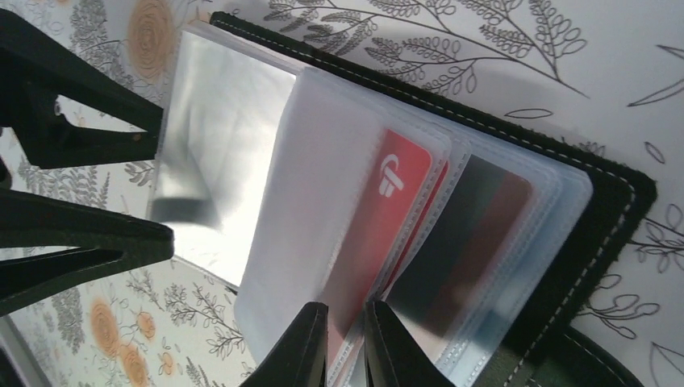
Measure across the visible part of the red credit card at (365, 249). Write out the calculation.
True span ≈ 1.3 cm
Endpoints: (344, 240), (386, 258)
Apparent span = sqrt((386 - 344)^2 + (258 - 240)^2) = 46 px
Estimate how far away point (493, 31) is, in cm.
9.3
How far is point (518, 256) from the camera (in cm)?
8.5
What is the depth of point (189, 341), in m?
0.185
